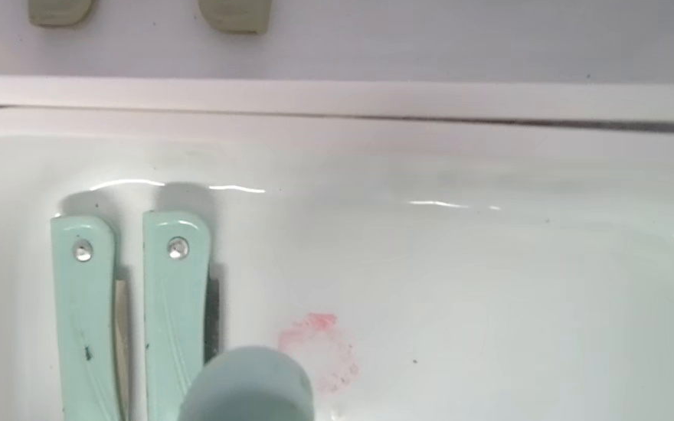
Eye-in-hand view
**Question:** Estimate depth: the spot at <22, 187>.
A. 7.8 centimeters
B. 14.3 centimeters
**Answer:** B.

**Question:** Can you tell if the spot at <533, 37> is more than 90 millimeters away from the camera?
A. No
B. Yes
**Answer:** B.

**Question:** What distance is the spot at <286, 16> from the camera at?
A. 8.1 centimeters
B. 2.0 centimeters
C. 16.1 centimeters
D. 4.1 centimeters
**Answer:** C.

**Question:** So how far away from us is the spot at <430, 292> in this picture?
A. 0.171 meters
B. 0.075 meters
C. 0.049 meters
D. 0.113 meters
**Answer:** A.

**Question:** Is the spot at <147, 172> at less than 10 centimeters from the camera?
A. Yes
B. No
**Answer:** B.

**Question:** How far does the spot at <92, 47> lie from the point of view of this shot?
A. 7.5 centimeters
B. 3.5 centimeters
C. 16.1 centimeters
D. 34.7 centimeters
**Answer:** C.

